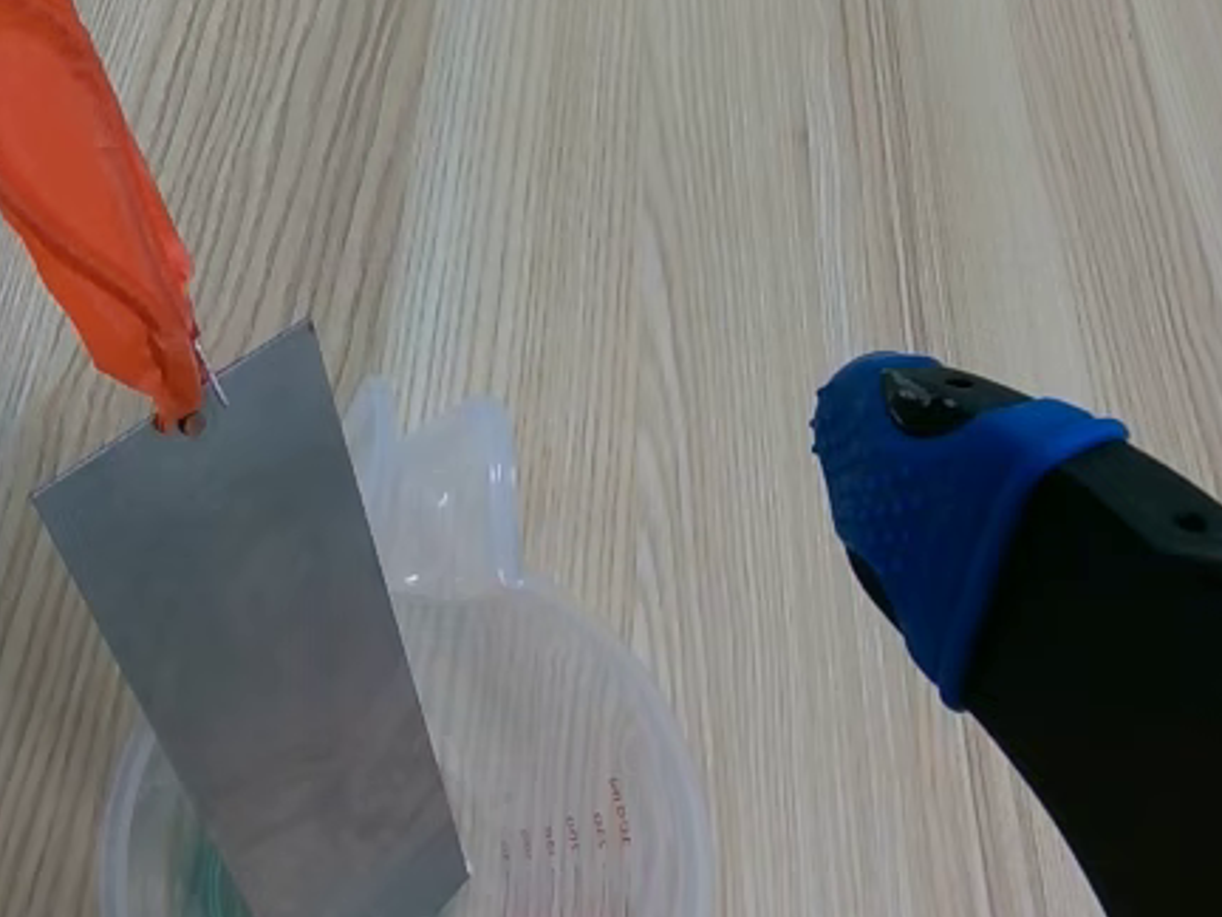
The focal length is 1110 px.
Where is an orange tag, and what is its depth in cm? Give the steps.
Location: (7, 60)
Edge pixels: (19, 229), (145, 166)
Size in the image = sqrt((145 - 19)^2 + (229 - 166)^2) = 141 px
True size ≈ 1.6 cm
Distance from the camera = focal length * true size / size in the image = 1110 * 1.6 / 141 = 12.6 cm
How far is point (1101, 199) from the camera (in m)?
0.429
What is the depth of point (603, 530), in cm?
29.8
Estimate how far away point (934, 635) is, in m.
0.092
